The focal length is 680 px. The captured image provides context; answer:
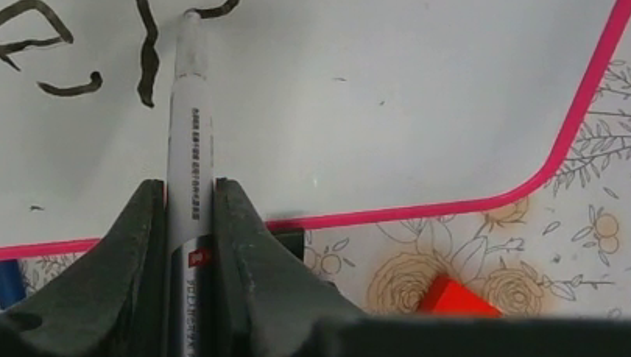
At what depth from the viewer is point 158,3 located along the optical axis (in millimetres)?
173

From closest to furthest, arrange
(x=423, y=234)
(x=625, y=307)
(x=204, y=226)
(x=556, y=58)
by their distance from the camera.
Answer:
(x=204, y=226), (x=556, y=58), (x=423, y=234), (x=625, y=307)

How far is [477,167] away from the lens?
0.253 m

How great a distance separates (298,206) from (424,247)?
0.231ft

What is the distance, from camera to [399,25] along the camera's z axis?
19.8 cm

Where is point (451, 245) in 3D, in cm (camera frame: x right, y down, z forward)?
(5.4, 2.7, 29.7)

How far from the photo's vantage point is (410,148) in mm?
238

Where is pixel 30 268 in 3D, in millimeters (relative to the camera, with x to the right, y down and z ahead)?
(-112, 36, 255)

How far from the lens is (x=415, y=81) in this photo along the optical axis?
0.215 m

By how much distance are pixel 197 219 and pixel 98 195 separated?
0.109m

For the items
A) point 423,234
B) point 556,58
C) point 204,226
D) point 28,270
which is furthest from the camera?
point 423,234

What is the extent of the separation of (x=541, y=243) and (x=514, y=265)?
0.015 metres

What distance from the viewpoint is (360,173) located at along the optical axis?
24.2 centimetres

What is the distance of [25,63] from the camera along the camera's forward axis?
176 millimetres

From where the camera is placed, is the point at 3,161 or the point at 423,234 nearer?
the point at 3,161

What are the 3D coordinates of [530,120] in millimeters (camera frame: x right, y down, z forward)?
(70, -20, 241)

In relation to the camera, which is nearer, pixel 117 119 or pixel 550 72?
pixel 117 119

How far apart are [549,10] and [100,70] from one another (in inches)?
5.17

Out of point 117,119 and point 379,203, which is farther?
point 379,203

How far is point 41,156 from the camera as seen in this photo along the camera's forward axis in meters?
0.203

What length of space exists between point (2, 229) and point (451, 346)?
22.1 cm

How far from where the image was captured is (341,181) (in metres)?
0.243

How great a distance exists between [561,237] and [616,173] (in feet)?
0.121
